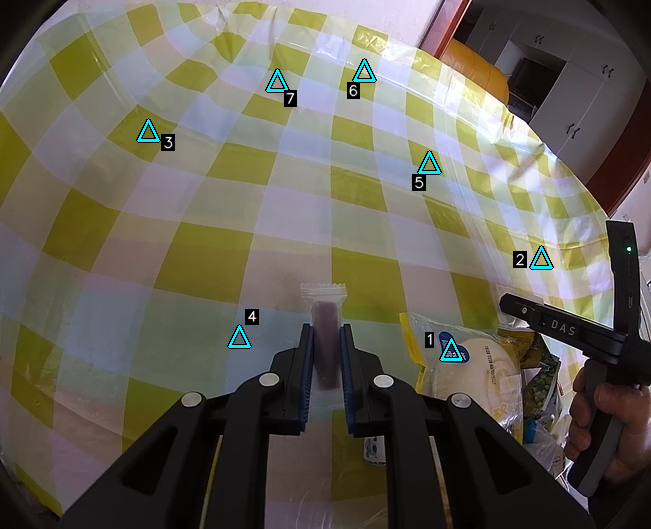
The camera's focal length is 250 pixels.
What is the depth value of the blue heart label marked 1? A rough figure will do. It's roughly 0.13 metres from the lens.
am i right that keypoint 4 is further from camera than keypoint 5 No
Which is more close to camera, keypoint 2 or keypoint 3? Keypoint 3 is the nearer one.
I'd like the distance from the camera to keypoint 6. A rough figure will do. Approximately 0.31 metres.
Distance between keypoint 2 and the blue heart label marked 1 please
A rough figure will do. About 0.35 metres apart.
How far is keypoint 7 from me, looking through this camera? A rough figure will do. It's about 0.27 metres away.
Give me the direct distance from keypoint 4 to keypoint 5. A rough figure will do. I get 0.33 metres.
